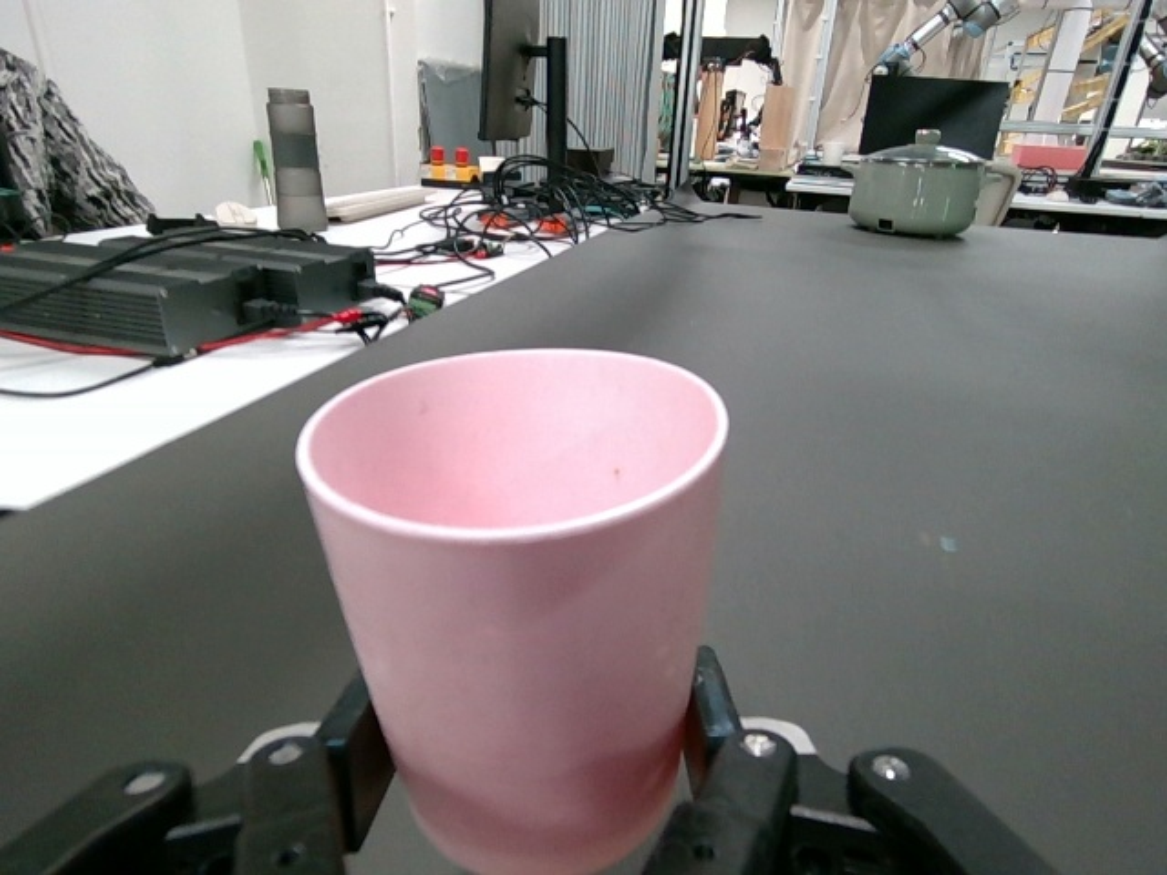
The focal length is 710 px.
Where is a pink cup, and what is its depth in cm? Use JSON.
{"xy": [513, 502], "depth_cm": 14.7}
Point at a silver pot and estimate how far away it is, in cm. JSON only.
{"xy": [921, 186], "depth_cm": 134.8}
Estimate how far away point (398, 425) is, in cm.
13.5
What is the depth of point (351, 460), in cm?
12.5
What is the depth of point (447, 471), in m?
0.142
